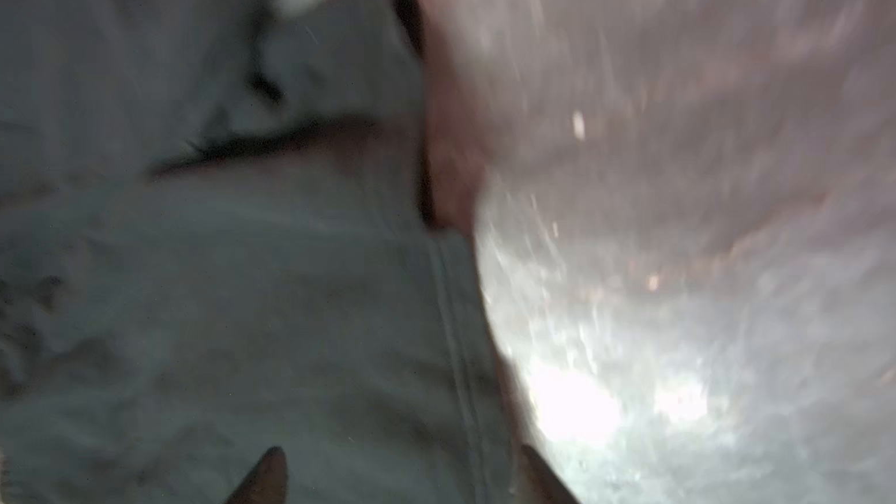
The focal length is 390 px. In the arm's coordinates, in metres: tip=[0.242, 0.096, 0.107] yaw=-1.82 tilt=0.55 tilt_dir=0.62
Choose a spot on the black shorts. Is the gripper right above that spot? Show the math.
Black shorts: at (206, 305)
Spot straight below the gripper: (476, 341)
Offset right in the picture ≈ -0.153 m
Offset up in the picture ≈ 0.004 m
Picture right, in the arm's axes = (cos(yaw), sin(yaw)) = (cos(-1.82), sin(-1.82)) = (-0.247, -0.969)
Picture up, in the arm's axes = (-sin(yaw), cos(yaw)) = (0.969, -0.247)
Move = offset right * picture right + offset up * picture up = -0.153 * (-0.247, -0.969) + 0.004 * (0.969, -0.247) = (0.042, 0.147) m
New position = tip + move = (0.242, 0.096) + (0.042, 0.147) = (0.284, 0.243) m
Distance to move = sqrt(0.042^2 + 0.147^2) = 0.153 m
Lined up (within 0.02 m)? 0.153 >= 0.02, so no
